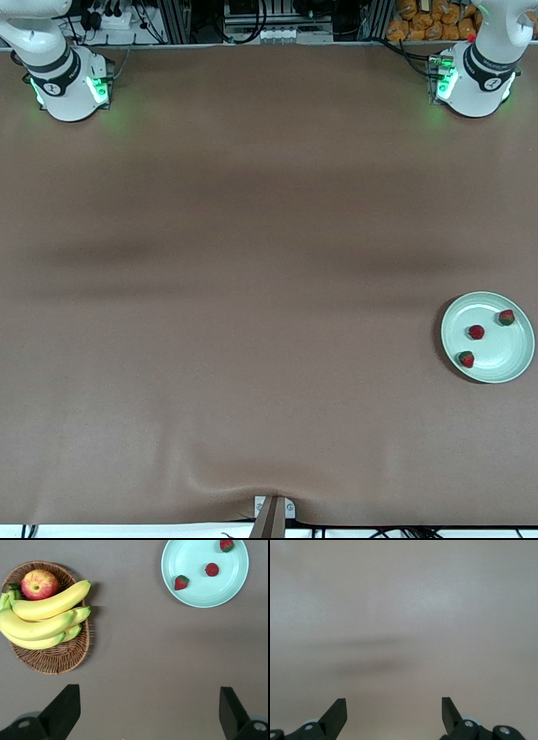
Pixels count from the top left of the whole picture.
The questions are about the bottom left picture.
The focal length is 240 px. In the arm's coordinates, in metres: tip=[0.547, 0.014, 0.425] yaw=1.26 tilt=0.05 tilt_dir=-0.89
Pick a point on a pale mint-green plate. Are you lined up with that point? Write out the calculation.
Pale mint-green plate: at (192, 553)
Going straight down, the gripper lands at: (165, 613)
Gap right in the picture ≈ 0.068 m
Gap up in the picture ≈ 0.144 m
Picture right, in the arm's axes = (cos(yaw), sin(yaw)) = (cos(1.26), sin(1.26)) = (0.306, 0.952)
Picture up, in the arm's axes = (-sin(yaw), cos(yaw)) = (-0.952, 0.306)
Move = gap right * picture right + gap up * picture up = 0.068 * (0.306, 0.952) + 0.144 * (-0.952, 0.306) = (-0.116, 0.109) m
Target = tip + move = (0.547, 0.014) + (-0.116, 0.109) = (0.431, 0.123) m
Distance to move = sqrt((-0.116)^2 + 0.109^2) = 0.159 m
Lined up (within 0.02 m)? 0.159 >= 0.02, so no
